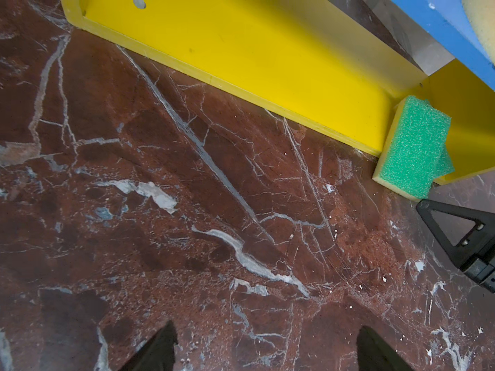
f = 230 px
Query: I need the distance from the fingertips to the blue board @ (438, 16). Report lengths in m.
Result: The blue board is 0.22 m away.
Query: I need the distance from the fingertips to the outermost sponge @ (409, 168). Report lengths in m.
Result: The outermost sponge @ (409, 168) is 0.30 m away.
